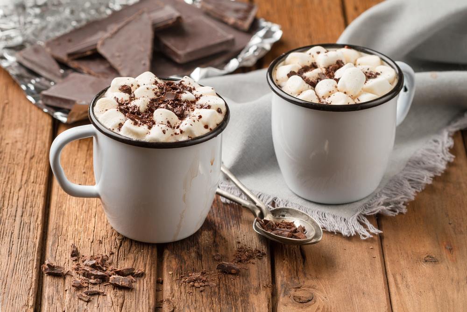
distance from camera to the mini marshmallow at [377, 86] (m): 0.535
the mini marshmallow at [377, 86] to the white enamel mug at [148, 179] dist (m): 0.156
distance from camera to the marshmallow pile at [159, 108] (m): 0.502
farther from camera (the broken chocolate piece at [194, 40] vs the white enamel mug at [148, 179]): broken chocolate piece
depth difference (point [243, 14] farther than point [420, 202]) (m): 0.193
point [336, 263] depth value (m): 0.531
